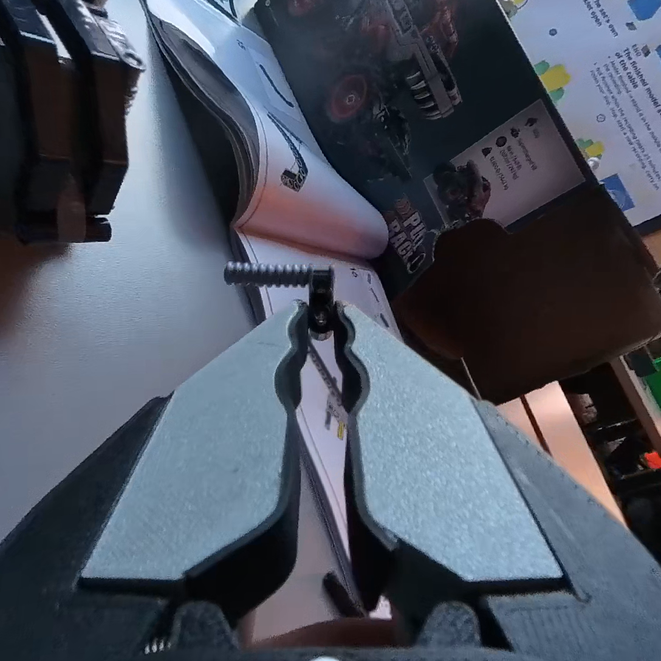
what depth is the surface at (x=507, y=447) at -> 8.5 cm.
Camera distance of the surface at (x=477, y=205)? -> 30.2 cm.
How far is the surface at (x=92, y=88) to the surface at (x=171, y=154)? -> 11.0 cm.
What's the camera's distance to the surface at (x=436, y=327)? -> 35.5 cm.
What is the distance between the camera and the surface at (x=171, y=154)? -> 23.4 cm.
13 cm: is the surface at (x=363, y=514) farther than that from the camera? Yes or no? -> No.
